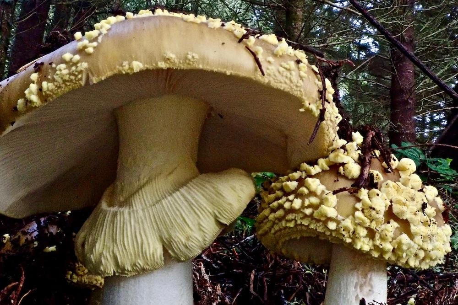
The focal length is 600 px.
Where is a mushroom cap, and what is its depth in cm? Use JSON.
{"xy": [355, 215], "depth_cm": 27.3}
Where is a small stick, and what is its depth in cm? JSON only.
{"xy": [322, 104], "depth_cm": 27.2}
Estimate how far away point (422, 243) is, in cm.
27.7
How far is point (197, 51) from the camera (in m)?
0.24
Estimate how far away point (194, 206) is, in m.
0.29
